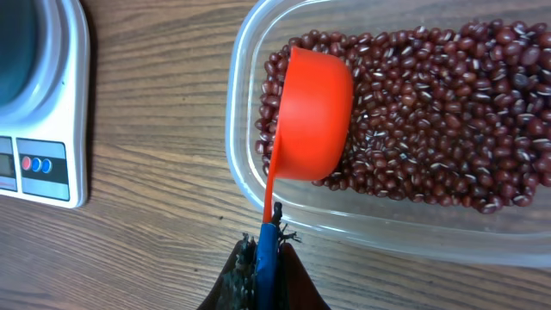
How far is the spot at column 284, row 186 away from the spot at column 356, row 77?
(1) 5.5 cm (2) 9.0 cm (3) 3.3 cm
2
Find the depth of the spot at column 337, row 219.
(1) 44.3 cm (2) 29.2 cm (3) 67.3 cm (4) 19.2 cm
4
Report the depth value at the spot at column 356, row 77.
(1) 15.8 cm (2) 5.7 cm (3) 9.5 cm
1
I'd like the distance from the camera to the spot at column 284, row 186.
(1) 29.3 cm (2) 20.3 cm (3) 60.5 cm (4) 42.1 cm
2
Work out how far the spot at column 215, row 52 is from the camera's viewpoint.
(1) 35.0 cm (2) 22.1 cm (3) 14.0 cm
2
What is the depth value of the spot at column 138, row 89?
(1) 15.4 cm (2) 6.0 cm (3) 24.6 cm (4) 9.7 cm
3
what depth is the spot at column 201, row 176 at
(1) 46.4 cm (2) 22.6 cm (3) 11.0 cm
2
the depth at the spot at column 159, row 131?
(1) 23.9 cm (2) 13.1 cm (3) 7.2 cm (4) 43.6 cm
1
